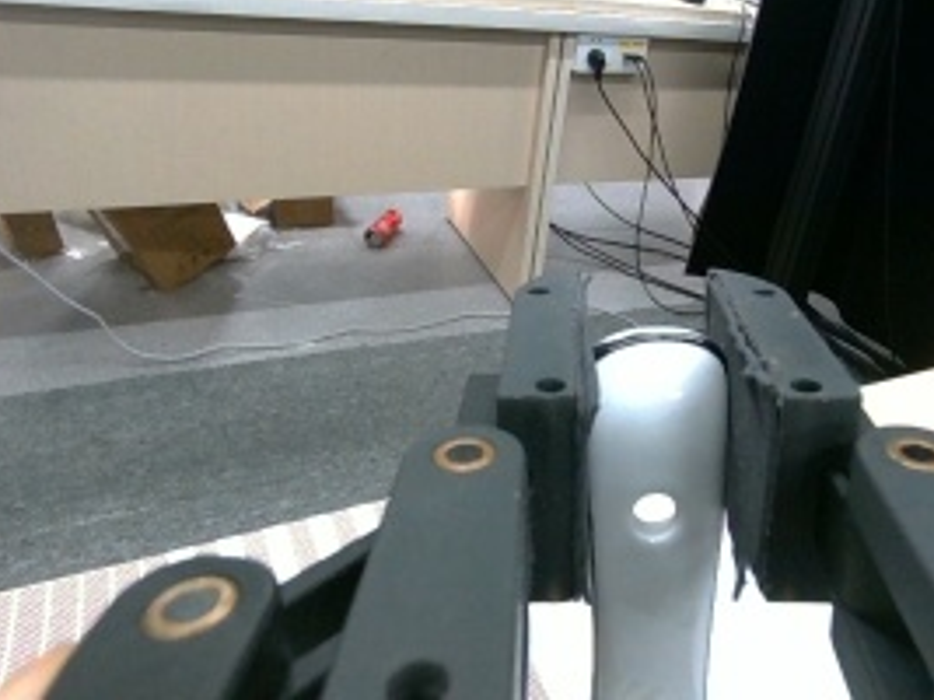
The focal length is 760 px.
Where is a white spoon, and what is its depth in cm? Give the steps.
Pixel: (652, 467)
Endpoints: (592, 521), (722, 521)
Apparent size = 722 − 592 = 130 px
Actual size ≈ 1.4 cm
Depth = focal length × actual size / apparent size = 760 × 1.4 / 130 = 8.2 cm
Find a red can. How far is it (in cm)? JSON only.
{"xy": [386, 225], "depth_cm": 210.6}
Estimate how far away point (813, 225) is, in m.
1.596
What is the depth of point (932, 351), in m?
1.489
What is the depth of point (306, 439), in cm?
140.3
